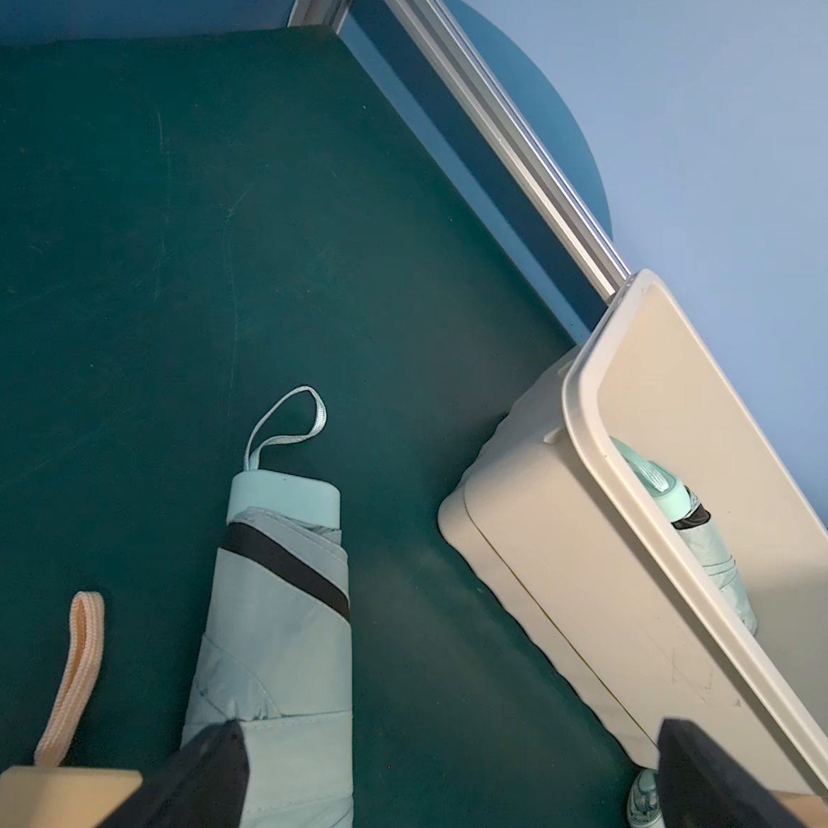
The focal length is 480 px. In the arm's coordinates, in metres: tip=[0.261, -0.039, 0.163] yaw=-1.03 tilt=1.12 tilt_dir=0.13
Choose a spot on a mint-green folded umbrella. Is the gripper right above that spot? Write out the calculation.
Mint-green folded umbrella: pixel (280, 626)
Going straight down, the gripper lands at: (256, 723)
Offset right in the picture ≈ 0.004 m
Offset up in the picture ≈ 0.032 m
Picture right, in the arm's axes = (cos(yaw), sin(yaw)) = (cos(-1.03), sin(-1.03)) = (0.515, -0.857)
Picture up, in the arm's axes = (-sin(yaw), cos(yaw)) = (0.857, 0.515)
Move = offset right × picture right + offset up × picture up = 0.004 × (0.515, -0.857) + 0.032 × (0.857, 0.515) = (0.029, 0.013) m
Target = tip + move = (0.261, -0.039) + (0.029, 0.013) = (0.290, -0.026) m
Length of the move = √(0.029² + 0.013²) = 0.032 m
Lined up (within 0.02 m)? 0.032 ≥ 0.02, so no
